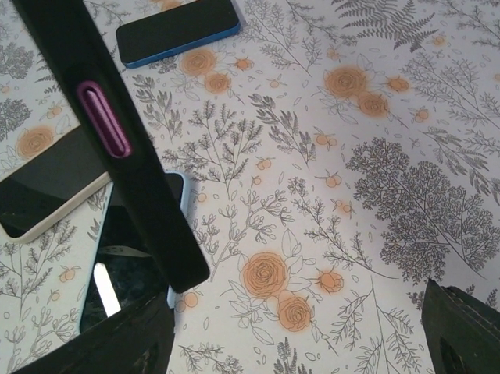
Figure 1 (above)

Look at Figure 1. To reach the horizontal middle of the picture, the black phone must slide right.
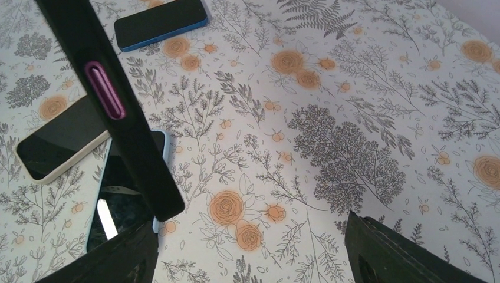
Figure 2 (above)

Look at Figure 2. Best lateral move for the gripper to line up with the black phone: left.
